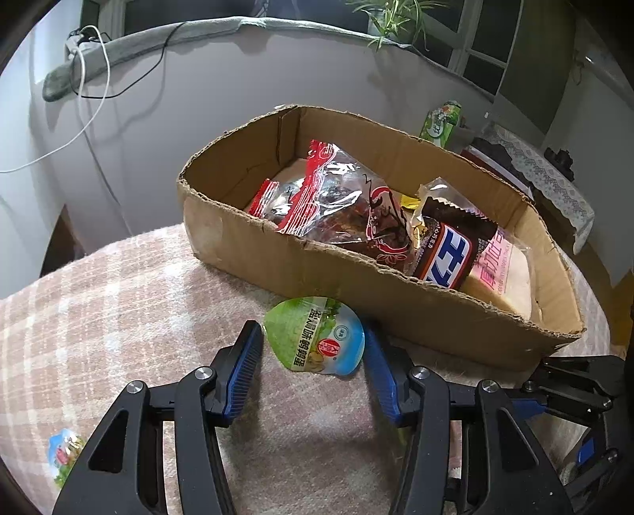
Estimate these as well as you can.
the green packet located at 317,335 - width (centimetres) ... 5
